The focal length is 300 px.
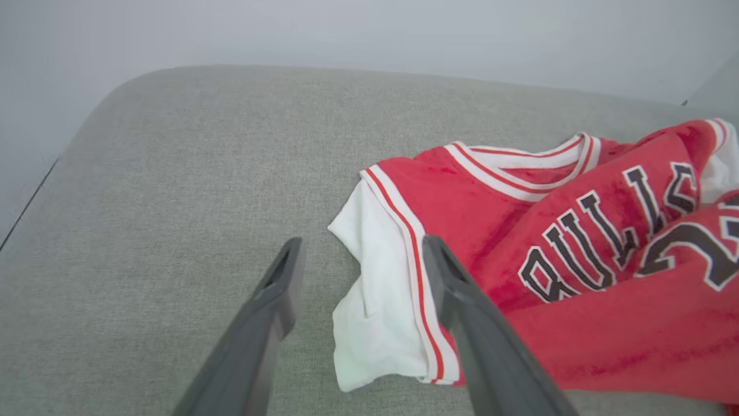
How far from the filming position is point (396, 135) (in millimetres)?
285

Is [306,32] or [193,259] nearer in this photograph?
[193,259]

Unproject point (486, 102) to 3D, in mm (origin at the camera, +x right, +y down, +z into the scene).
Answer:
(131, -117, 332)

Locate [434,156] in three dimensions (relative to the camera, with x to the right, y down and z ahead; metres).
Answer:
(0.055, -0.043, 0.254)

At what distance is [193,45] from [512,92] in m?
0.479

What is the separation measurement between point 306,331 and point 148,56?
0.543m

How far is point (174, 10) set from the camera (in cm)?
41.3

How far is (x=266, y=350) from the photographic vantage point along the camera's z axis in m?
0.068

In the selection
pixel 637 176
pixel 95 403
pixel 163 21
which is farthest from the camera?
pixel 163 21

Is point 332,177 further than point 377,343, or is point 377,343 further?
point 332,177

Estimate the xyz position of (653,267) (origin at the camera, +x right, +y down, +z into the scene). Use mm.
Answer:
(186, 39, 191)

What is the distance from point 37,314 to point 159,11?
1.421ft

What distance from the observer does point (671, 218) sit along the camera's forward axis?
7.99 inches

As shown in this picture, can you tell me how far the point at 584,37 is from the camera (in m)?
0.488

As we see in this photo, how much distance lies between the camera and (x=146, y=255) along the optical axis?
0.209 meters

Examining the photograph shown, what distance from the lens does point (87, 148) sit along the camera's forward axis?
0.892 feet

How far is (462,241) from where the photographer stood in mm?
219

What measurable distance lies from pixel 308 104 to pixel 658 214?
1.004 ft

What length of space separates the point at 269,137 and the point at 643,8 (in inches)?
24.53

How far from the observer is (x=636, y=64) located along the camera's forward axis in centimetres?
53.6

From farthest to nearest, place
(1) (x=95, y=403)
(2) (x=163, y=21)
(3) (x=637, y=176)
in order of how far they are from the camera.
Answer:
(2) (x=163, y=21) → (3) (x=637, y=176) → (1) (x=95, y=403)

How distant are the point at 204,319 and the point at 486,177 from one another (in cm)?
23.1
